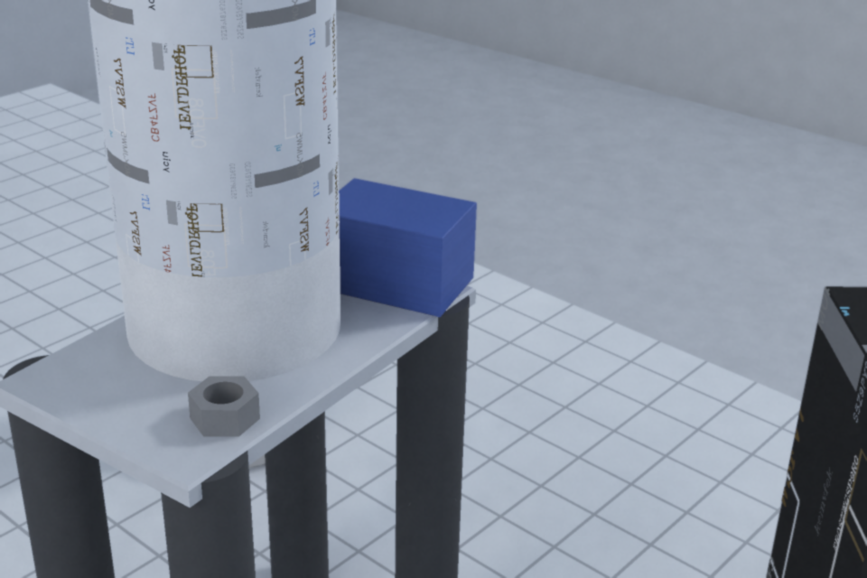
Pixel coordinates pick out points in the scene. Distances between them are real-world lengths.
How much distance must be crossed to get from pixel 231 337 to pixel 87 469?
74mm

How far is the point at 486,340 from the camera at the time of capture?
78.6 cm

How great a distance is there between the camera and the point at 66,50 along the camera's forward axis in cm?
327.1

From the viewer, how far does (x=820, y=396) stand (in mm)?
497

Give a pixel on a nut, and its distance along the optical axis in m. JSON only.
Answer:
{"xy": [224, 405], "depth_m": 0.380}

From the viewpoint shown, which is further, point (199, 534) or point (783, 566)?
point (783, 566)

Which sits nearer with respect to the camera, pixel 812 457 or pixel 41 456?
pixel 41 456

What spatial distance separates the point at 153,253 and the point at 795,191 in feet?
8.721

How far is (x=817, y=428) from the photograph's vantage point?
50.0 cm

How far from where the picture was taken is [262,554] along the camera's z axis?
60.5 cm

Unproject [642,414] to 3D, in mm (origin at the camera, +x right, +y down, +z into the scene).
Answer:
(122, 74, 718)

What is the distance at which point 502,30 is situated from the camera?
369.5cm

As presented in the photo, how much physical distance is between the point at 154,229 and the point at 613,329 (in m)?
0.466

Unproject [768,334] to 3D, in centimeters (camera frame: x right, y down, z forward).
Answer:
(62.5, 8.5, 229.9)

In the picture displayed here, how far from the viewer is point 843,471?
1.542 feet

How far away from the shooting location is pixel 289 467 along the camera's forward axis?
539 mm

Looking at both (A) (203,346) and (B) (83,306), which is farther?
(B) (83,306)

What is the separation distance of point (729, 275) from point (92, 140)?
5.576 ft
